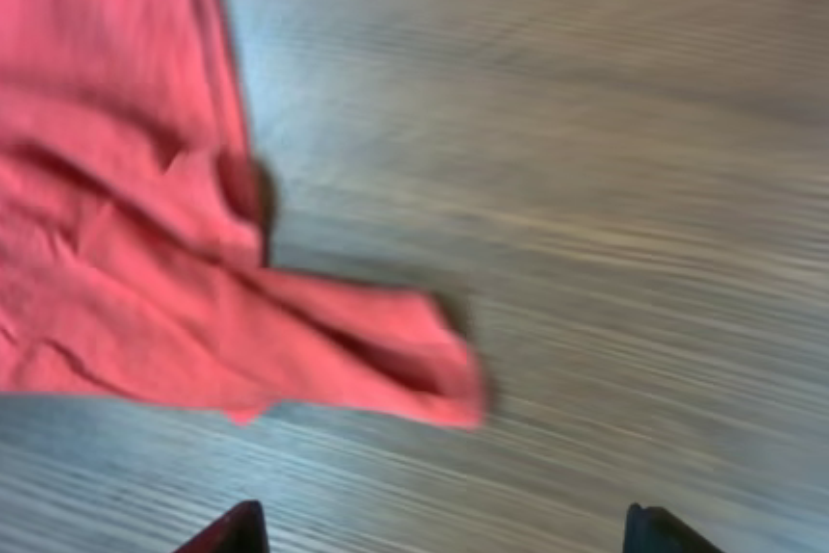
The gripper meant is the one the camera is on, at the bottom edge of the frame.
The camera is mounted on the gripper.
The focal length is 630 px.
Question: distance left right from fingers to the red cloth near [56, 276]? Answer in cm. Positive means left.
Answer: 15.1

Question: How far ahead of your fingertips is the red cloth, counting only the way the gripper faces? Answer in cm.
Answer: 14.1

